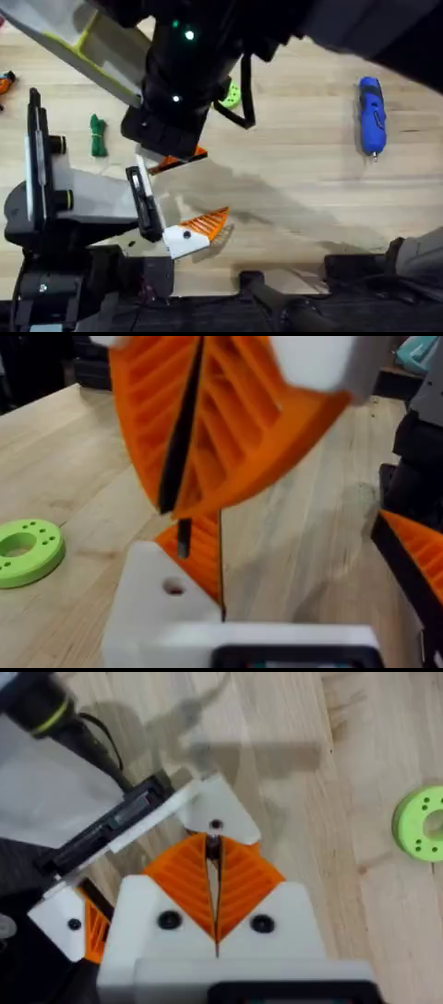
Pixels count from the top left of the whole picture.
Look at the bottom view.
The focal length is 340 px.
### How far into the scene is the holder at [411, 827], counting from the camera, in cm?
It's roughly 39.7 cm from the lens.

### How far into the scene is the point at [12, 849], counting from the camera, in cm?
It's roughly 176.2 cm from the lens.

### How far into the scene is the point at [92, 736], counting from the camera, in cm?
It's roughly 22.6 cm from the lens.

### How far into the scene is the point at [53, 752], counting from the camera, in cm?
It's roughly 14.7 cm from the lens.

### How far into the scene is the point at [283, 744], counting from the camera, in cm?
It's roughly 39.4 cm from the lens.

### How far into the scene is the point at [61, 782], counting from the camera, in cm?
It's roughly 16.3 cm from the lens.

